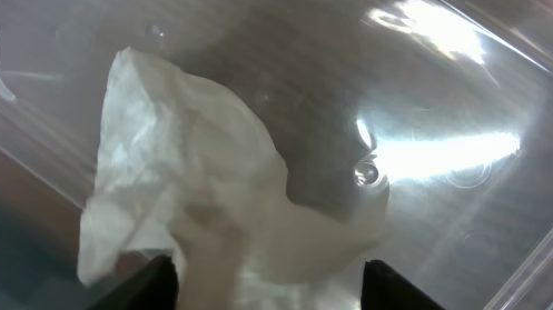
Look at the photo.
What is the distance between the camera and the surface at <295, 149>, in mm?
~172 millimetres
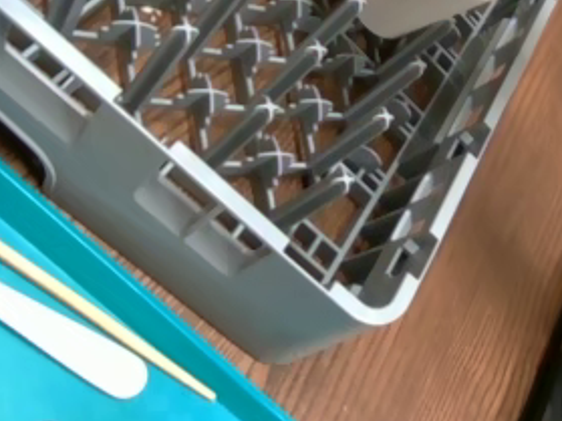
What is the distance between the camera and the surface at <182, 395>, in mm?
~358 millimetres
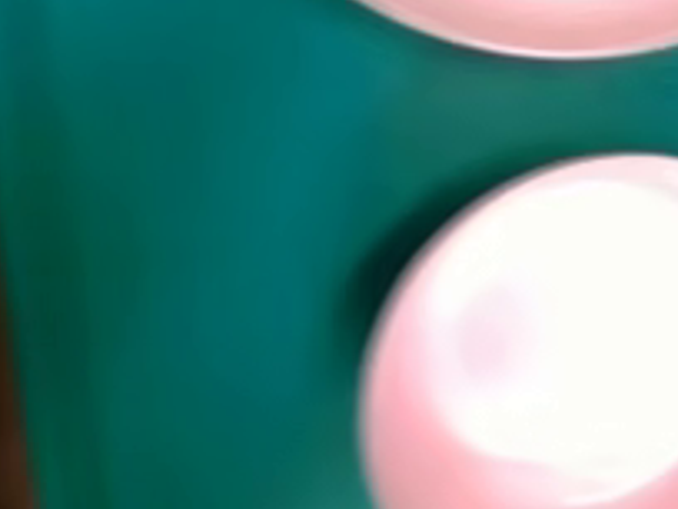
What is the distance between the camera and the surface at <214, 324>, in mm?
~283 millimetres
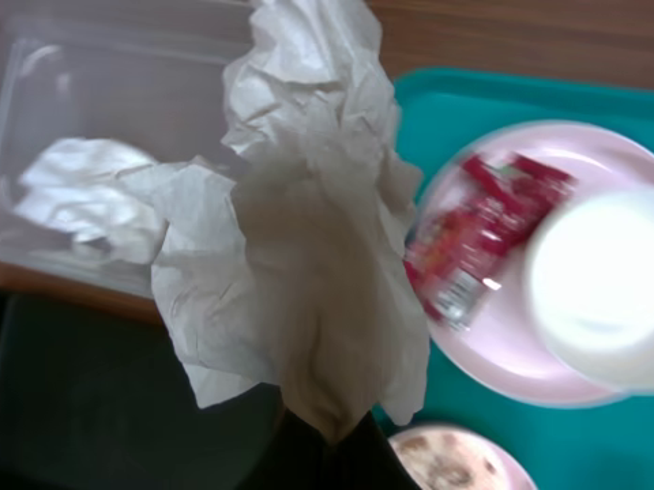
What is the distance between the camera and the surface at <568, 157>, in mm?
~299 millimetres
